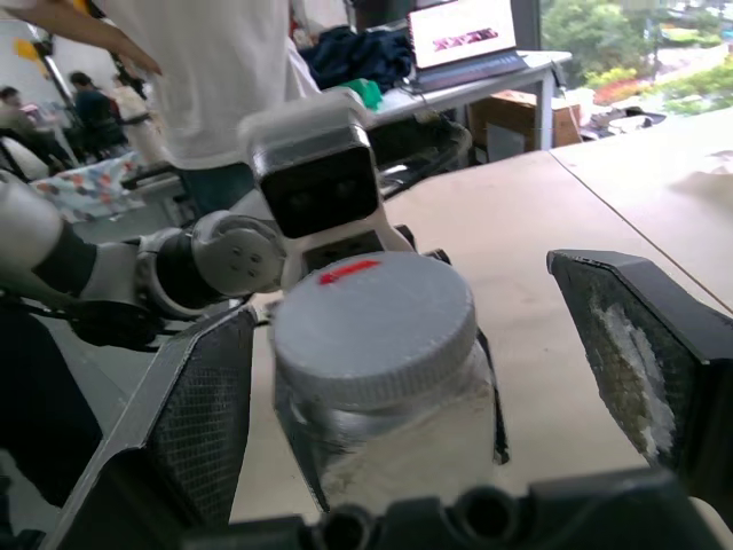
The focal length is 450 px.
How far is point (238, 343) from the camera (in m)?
0.090
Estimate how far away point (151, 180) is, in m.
1.249
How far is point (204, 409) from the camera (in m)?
0.073
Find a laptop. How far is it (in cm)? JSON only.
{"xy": [464, 42], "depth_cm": 140.5}
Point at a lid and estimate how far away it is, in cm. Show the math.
Position in the image: (375, 327)
Edges: (275, 355), (474, 305)
Size in the image = √((474 - 275)² + (355 - 305)²) = 205 px
Actual size ≈ 4.1 cm
Depth = focal length × actual size / size in the image = 450 × 4.1 / 205 = 9.0 cm
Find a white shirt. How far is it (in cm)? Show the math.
Position in the image: (227, 57)
Edges: (153, 87), (288, 23)
Size in the image = √((288 - 153)² + (87 - 23)²) = 149 px
Actual size ≈ 32.1 cm
Depth = focal length × actual size / size in the image = 450 × 32.1 / 149 = 96.9 cm
